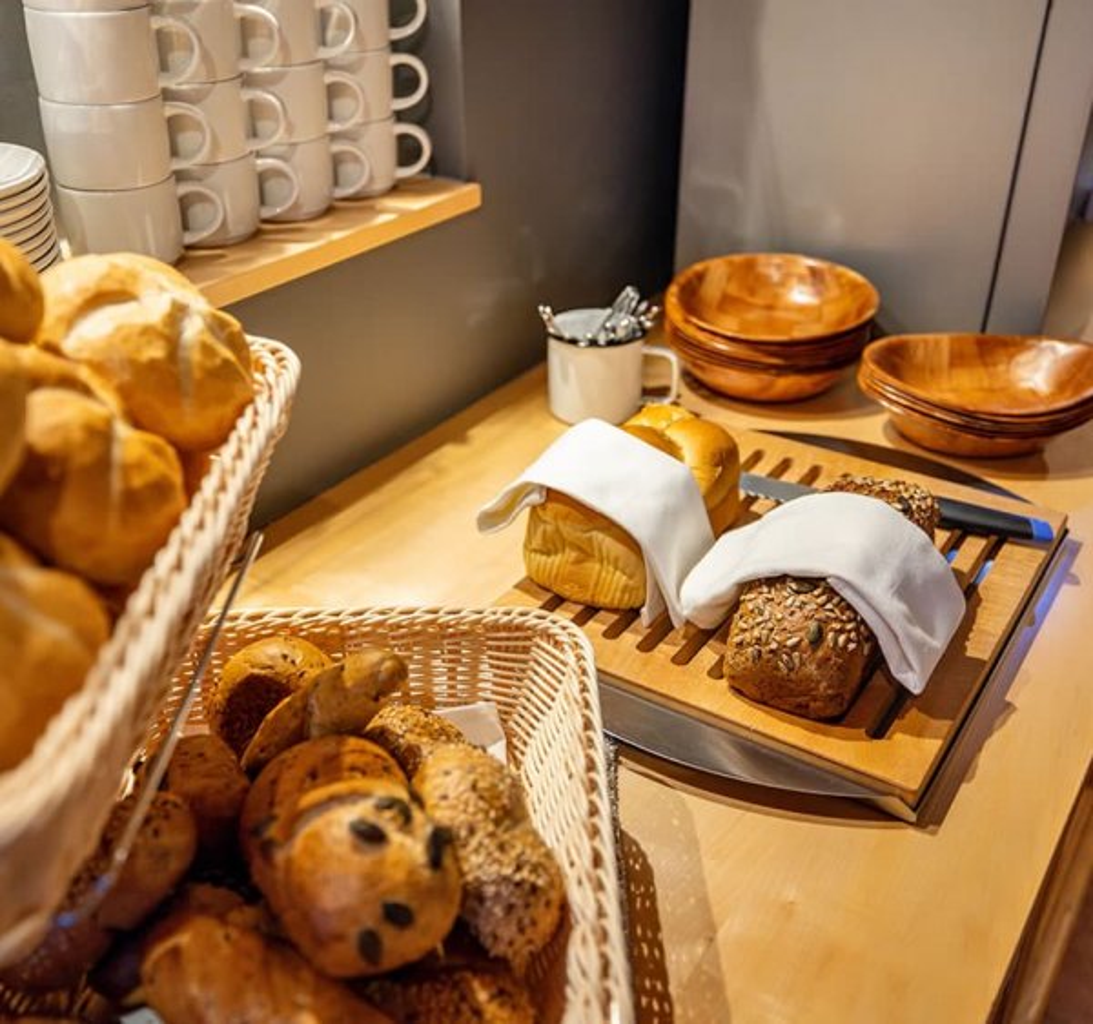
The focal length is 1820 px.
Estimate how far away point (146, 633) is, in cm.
74.1
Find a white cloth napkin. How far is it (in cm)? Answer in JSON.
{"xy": [849, 565], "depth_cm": 109.2}
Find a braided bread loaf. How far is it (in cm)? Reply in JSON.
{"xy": [609, 547], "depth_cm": 117.9}
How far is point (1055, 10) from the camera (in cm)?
141.8
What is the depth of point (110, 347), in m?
0.820
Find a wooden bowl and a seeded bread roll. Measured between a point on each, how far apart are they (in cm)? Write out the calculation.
Wooden bowl: pixel (771, 297), depth ≈ 159.6 cm
Seeded bread roll: pixel (811, 625), depth ≈ 108.5 cm
Gap across the image ≈ 25.9 cm
Depth gap = 159.6 − 108.5 = 51.1 cm
Distance = √(gap across the image² + depth gap²) = √(25.9² + 51.1²) = 57.3 cm
